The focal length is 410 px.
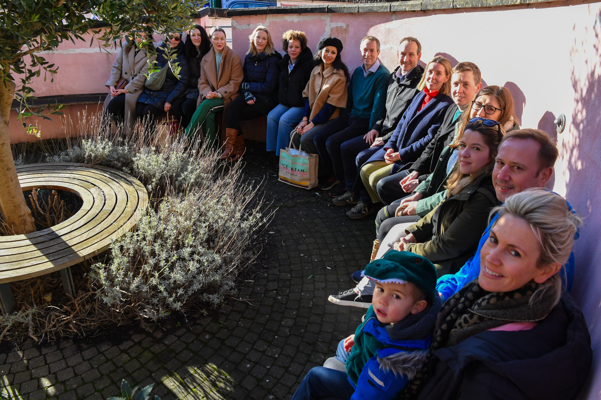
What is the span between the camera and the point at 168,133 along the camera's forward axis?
5.45 metres

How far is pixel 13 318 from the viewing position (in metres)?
3.10

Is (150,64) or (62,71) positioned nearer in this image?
(150,64)

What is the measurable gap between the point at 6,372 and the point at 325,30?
592cm

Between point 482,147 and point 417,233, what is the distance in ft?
2.67

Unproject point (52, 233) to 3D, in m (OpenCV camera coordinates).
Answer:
(-2.07, 0.28, 3.40)

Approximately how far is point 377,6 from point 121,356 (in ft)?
17.4

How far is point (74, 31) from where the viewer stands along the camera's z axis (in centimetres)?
287

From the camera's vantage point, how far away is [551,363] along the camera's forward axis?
4.80 ft

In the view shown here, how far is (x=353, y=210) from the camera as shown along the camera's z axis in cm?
508

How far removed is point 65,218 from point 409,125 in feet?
12.7

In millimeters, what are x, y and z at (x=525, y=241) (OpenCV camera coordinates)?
(887, 163, 1611)

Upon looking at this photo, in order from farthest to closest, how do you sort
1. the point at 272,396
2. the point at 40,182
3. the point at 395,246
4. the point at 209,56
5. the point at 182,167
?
the point at 209,56, the point at 182,167, the point at 40,182, the point at 395,246, the point at 272,396

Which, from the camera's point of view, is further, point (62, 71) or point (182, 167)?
point (62, 71)

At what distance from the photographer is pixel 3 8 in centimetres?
252

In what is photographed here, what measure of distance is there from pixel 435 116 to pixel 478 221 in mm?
2020

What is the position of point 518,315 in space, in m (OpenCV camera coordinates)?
(0.85, 0.45, 1.59)

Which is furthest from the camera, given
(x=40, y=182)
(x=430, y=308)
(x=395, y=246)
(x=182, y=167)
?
(x=182, y=167)

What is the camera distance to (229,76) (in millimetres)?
6961

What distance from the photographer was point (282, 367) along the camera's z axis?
9.72ft

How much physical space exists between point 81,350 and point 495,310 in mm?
2872

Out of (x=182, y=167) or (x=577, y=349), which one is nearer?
(x=577, y=349)

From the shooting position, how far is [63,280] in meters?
3.28
